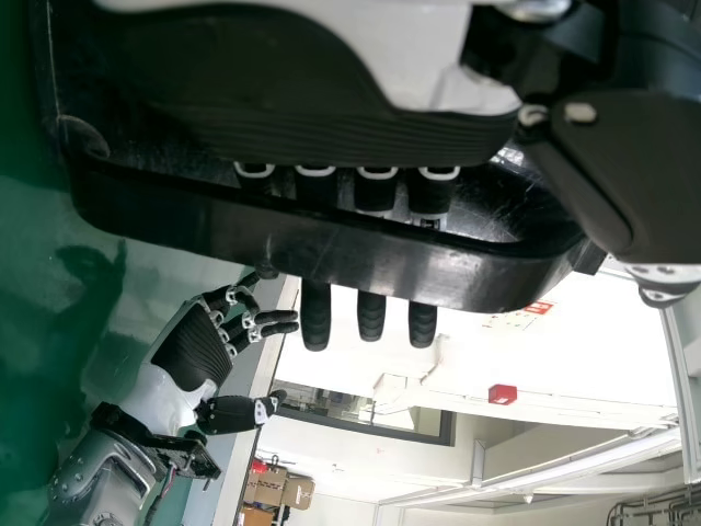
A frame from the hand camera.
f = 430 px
Find which of the surface at (498, 364) and the surface at (126, 455) lies farther from the camera. -> surface at (498, 364)
When you look at this photo, can you tell me which of the two, the surface at (196, 313) or the surface at (484, 390), is positioned farther away from the camera that took it? -> surface at (484, 390)
Quick one: depth of the surface at (123, 437) (inches)? Round it. -> 8
At what distance from the camera does the surface at (99, 459) appear (inches)? Round it. -> 8
Measure the straight-line distance from the surface at (484, 390) to the surface at (385, 353). (in inches) Round it. -> 10
Need depth of the surface at (385, 353) from the camera. (in inches) Round it. -> 36
Determine the distance from the surface at (196, 313) to the surface at (498, 364). (in inches) Round it. -> 33
